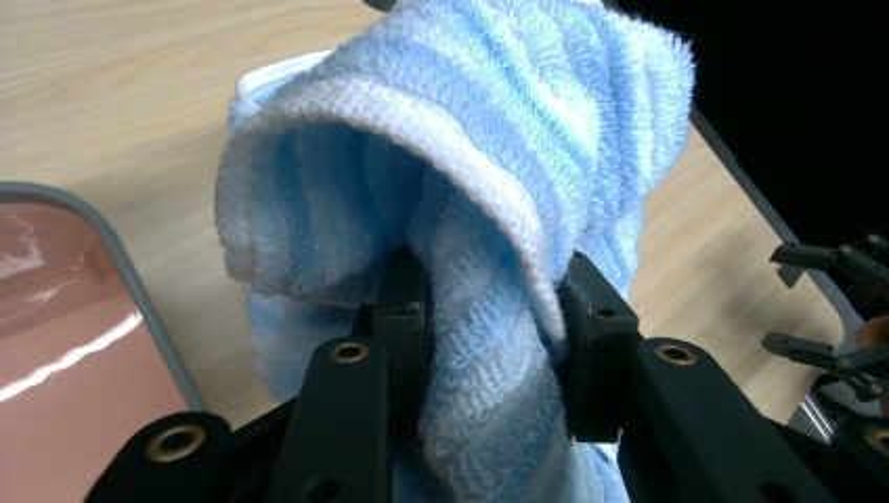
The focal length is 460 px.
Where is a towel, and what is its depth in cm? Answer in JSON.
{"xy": [470, 141], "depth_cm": 7.4}
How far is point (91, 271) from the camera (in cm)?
24.6
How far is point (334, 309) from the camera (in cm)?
10.8
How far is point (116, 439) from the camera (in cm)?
23.8
